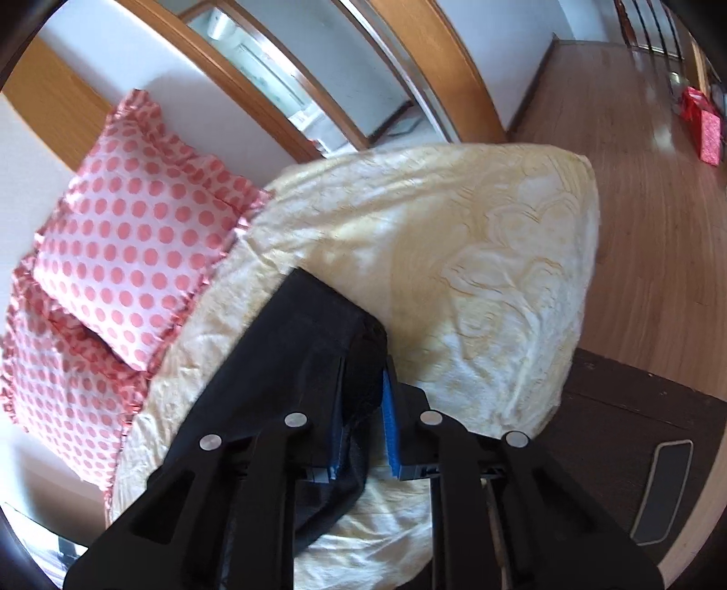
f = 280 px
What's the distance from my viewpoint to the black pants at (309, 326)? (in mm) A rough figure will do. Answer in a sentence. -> I'd say 186 mm.
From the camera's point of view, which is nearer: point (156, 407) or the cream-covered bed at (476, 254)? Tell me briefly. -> Looks like the cream-covered bed at (476, 254).
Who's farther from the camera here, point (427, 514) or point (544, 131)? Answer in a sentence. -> Point (544, 131) lies farther out.
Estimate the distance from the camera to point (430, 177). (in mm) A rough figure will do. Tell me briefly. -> Looks like 198 mm.
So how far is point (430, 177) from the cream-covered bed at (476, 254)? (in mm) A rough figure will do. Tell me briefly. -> About 88 mm.
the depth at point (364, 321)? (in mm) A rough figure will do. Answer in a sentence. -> It's roughly 158 mm from the lens.
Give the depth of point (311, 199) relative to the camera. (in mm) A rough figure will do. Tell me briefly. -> 304 mm or so.
